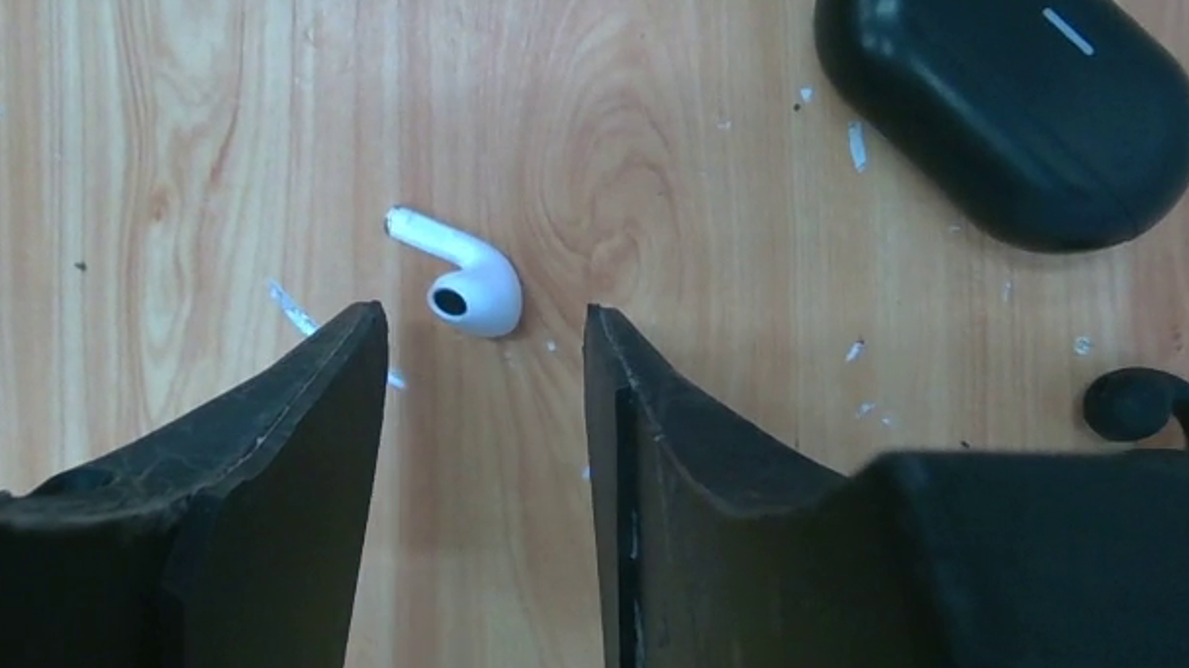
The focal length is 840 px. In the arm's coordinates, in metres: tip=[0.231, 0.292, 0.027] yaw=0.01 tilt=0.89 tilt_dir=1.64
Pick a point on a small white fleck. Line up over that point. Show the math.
Small white fleck: pixel (856, 128)
Going straight down, the gripper lands at: (482, 323)
Offset right in the image ≈ 0.069 m
Offset up in the image ≈ 0.036 m
Image right, in the arm's axes = (cos(yaw), sin(yaw)) = (cos(0.01), sin(0.01)) = (1.000, 0.010)
Image up, in the arm's axes = (-sin(yaw), cos(yaw)) = (-0.010, 1.000)
Move = offset right × image right + offset up × image up = 0.069 × (1.000, 0.010) + 0.036 × (-0.010, 1.000) = (0.069, 0.037) m
New position = tip + move = (0.231, 0.292) + (0.069, 0.037) = (0.300, 0.329) m
Length of the move = √(0.069² + 0.037²) = 0.078 m
Lined up before moving (within 0.02 m)? 0.078 ≥ 0.02, so no
